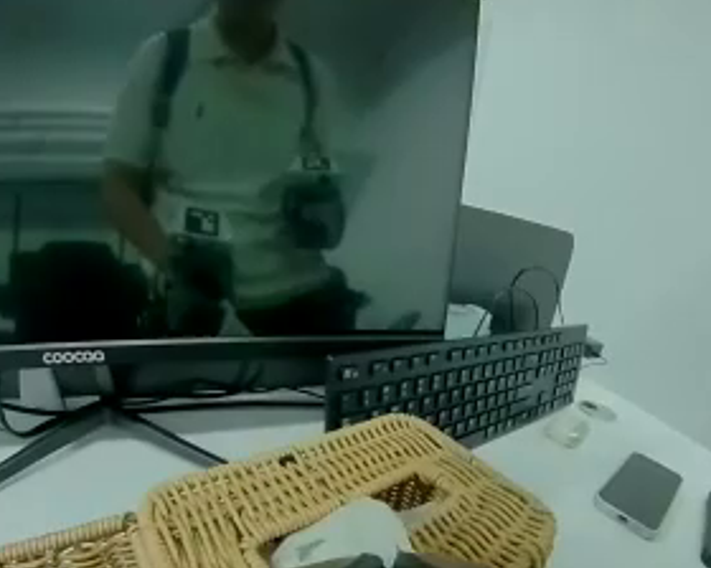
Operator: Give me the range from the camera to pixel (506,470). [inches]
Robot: 13.5
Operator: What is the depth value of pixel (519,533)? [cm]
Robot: 14.8
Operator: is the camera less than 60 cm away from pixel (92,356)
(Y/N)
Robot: Y.
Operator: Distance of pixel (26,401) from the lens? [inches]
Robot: 12.1
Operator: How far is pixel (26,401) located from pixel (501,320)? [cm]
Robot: 57.1
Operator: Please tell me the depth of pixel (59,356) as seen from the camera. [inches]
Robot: 9.0
